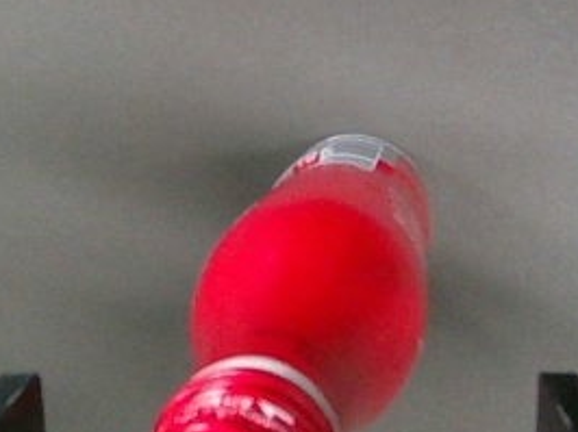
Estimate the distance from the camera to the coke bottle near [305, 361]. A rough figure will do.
0.14 m
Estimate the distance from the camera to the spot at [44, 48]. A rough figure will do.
0.29 m
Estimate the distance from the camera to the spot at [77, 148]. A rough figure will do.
0.30 m
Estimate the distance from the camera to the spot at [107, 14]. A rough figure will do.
0.28 m
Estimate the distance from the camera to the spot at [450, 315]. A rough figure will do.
0.29 m
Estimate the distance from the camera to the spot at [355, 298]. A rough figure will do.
0.16 m
